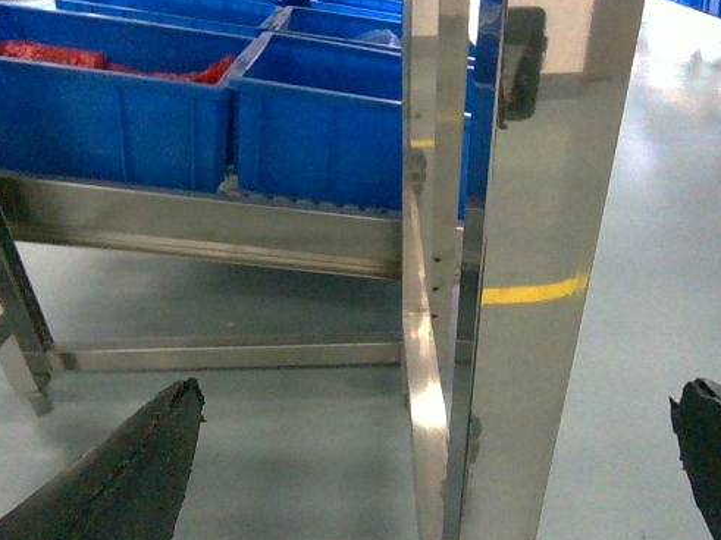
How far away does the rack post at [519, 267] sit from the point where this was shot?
Roughly 0.189 m.
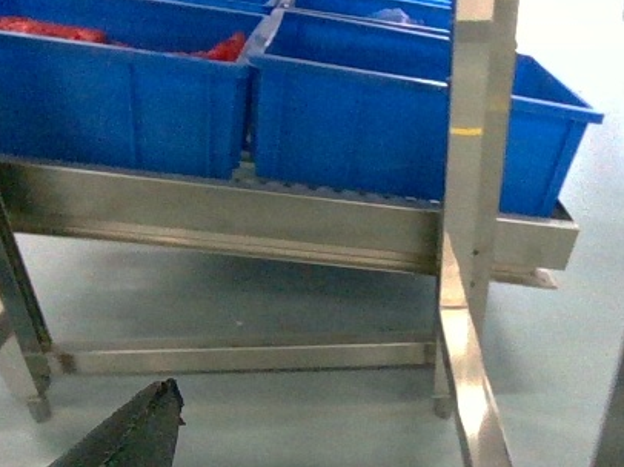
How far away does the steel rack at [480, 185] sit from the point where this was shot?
Roughly 0.698 m.
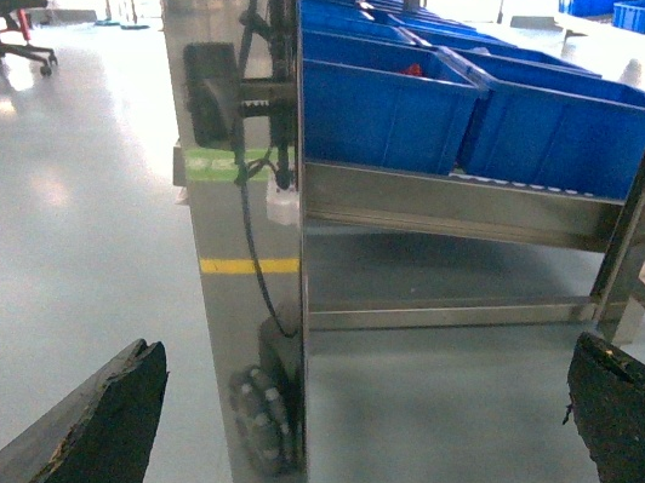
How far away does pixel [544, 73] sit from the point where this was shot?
Roughly 1.133 m.
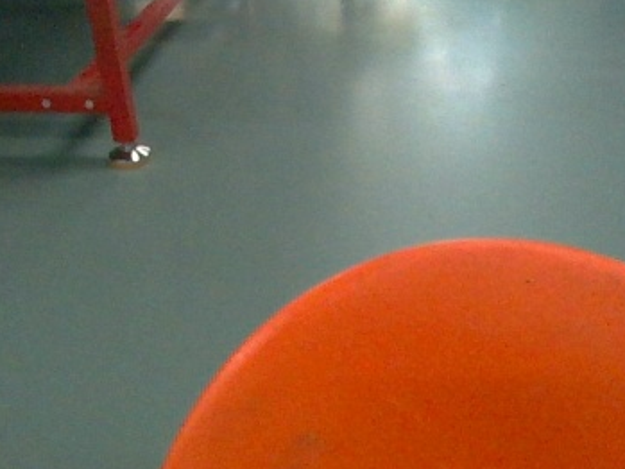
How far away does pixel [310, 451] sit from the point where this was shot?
Roughly 0.089 m.
